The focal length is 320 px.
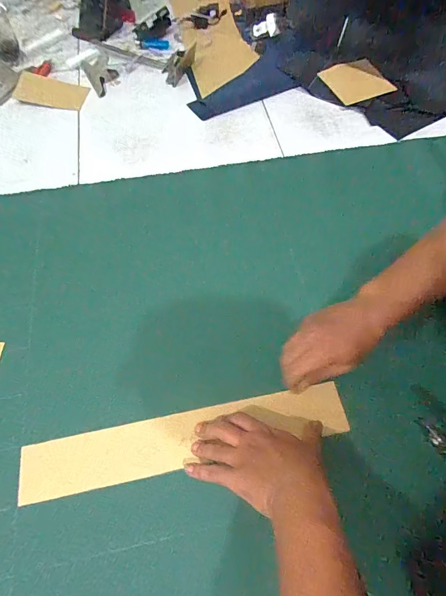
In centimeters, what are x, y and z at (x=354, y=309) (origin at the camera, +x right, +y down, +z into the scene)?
(15.4, 1.3, 37.8)

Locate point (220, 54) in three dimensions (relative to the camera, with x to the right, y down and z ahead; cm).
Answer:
(-0.5, -59.2, 78.6)

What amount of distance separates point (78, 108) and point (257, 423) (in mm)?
715

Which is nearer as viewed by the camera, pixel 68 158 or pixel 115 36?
pixel 68 158

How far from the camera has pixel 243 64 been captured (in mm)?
791

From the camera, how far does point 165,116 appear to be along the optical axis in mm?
705

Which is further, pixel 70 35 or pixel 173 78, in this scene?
pixel 70 35

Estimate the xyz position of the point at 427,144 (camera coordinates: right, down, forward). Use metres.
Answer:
(0.401, -0.300, 0.632)

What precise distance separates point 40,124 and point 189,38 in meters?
0.437

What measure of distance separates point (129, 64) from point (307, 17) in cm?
42.3

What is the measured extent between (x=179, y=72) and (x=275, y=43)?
27.4cm

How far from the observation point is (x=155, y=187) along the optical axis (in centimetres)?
62.1

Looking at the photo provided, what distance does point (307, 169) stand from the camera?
634 mm

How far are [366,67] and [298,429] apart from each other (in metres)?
0.783

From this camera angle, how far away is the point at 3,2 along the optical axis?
84.1 centimetres

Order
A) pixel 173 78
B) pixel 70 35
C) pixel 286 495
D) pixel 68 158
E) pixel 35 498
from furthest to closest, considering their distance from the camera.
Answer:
1. pixel 70 35
2. pixel 173 78
3. pixel 68 158
4. pixel 35 498
5. pixel 286 495

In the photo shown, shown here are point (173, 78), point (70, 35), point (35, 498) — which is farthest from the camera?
point (70, 35)

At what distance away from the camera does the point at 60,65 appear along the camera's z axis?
29.56 inches

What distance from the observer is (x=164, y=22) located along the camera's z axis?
2.622 feet

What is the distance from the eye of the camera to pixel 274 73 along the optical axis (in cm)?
69.6

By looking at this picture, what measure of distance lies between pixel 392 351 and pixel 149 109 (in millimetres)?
686

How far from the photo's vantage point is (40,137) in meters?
0.653

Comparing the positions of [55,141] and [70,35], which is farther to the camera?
[70,35]
